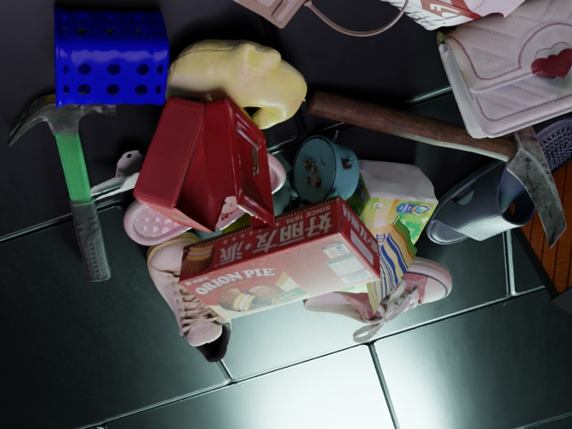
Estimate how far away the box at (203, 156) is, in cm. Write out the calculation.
Edges: (133, 188), (271, 188)
Actual size parallel to the image plane ~ 15.6 cm
Apparent size = 271 - 133 = 138 px
Focal length ~ 780 px
Distance from the camera = focal length * actual size / apparent size = 780 * 15.6 / 138 = 88.2 cm
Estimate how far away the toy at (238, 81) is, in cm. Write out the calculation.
Edges: (175, 58), (302, 103)
Actual size parallel to the image plane ~ 15.2 cm
Apparent size = sqrt((302 - 175)**2 + (103 - 58)**2) = 135 px
Distance from the camera = focal length * actual size / apparent size = 780 * 15.2 / 135 = 87.8 cm
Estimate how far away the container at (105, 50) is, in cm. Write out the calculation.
Edges: (54, 56), (169, 56)
Actual size parallel to the image plane ~ 12.0 cm
Apparent size = 169 - 54 = 115 px
Distance from the camera = focal length * actual size / apparent size = 780 * 12.0 / 115 = 81.4 cm
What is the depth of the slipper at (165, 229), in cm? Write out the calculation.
Edges: (125, 232), (286, 176)
Actual size parallel to the image plane ~ 21.9 cm
Apparent size = sqrt((286 - 125)**2 + (232 - 176)**2) = 170 px
Distance from the camera = focal length * actual size / apparent size = 780 * 21.9 / 170 = 100.5 cm
